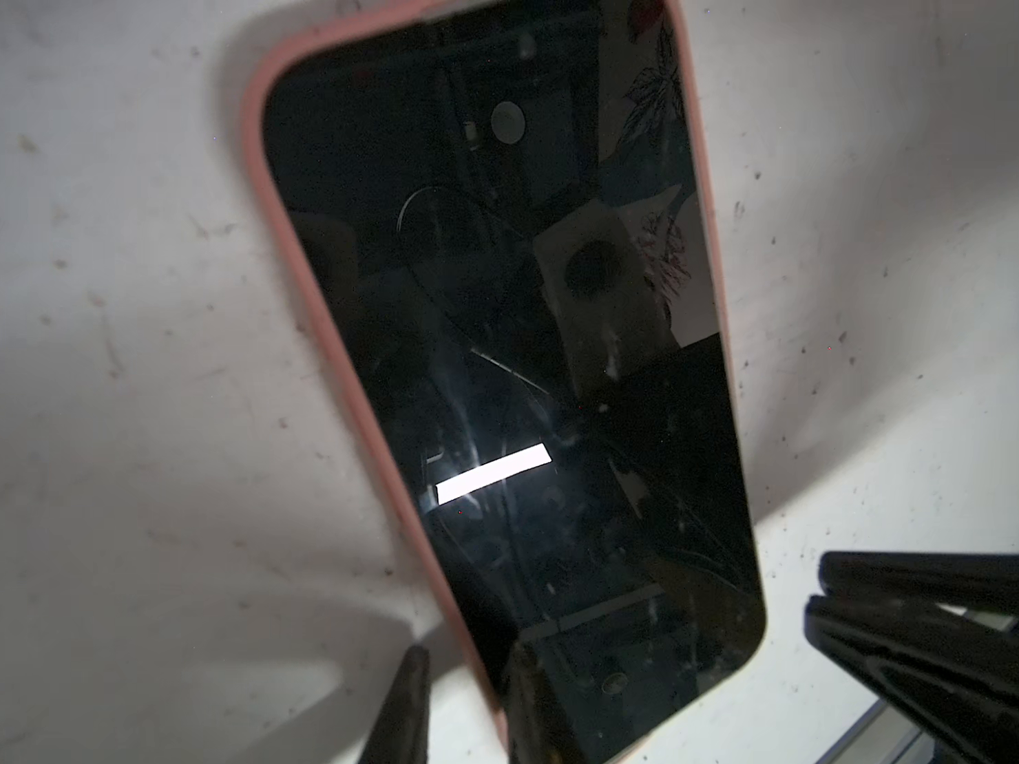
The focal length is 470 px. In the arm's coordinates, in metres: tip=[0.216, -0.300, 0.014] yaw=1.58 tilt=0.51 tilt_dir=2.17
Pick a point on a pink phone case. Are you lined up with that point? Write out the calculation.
Pink phone case: at (255, 129)
Where the gripper would land: (460, 671)
Error right in the picture ≈ -0.031 m
Error up in the picture ≈ 0.090 m
Picture right, in the arm's axes = (cos(yaw), sin(yaw)) = (cos(1.58), sin(1.58)) = (-0.009, 1.000)
Picture up, in the arm's axes = (-sin(yaw), cos(yaw)) = (-1.000, -0.009)
Move = error right × picture right + error up × picture up = -0.031 × (-0.009, 1.000) + 0.090 × (-1.000, -0.009) = (-0.090, -0.032) m
Goal = tip + move = (0.216, -0.300) + (-0.090, -0.032) = (0.126, -0.332) m
Length of the move = √((-0.090)² + (-0.032)²) = 0.096 m
Lined up (within 0.02 m)? 0.096 ≥ 0.02, so no
